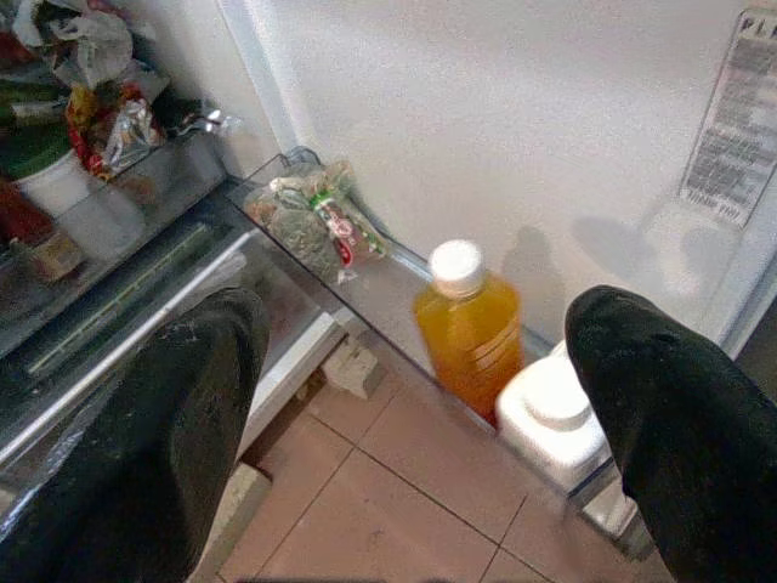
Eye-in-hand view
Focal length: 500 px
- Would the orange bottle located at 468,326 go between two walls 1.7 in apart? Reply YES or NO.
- NO.
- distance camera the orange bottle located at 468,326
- 12 in.
